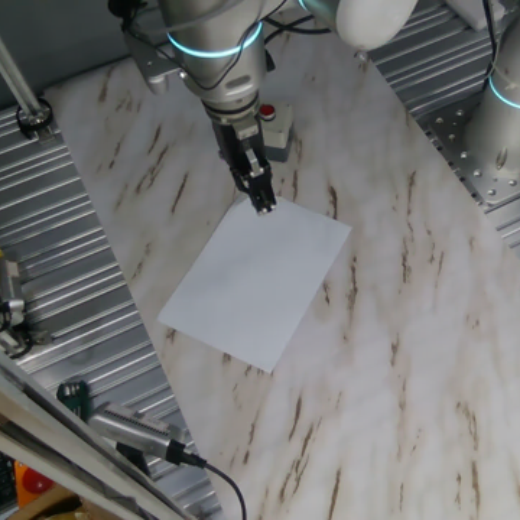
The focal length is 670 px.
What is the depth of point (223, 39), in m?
0.671
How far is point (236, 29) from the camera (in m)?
0.669
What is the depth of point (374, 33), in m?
0.648
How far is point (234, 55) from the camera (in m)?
0.701
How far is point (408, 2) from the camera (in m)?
0.648
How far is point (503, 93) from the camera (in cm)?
108.3
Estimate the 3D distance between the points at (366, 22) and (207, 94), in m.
0.213
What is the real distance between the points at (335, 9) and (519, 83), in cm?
50.3
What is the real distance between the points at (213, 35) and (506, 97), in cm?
57.4
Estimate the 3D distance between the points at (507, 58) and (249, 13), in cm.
50.0
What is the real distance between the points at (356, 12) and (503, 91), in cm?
52.3
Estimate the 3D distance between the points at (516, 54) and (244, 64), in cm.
47.8
